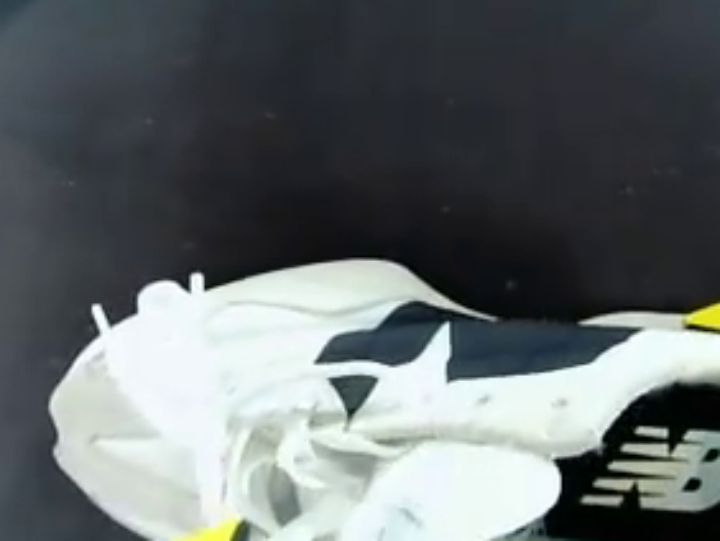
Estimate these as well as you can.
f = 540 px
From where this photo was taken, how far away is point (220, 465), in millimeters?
128 millimeters

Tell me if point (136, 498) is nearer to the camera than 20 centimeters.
Yes

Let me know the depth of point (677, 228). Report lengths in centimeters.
19.0 centimeters

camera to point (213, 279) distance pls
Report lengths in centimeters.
22.0 centimeters

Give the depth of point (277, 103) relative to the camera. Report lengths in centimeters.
21.8 centimeters

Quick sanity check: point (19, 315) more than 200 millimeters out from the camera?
Yes

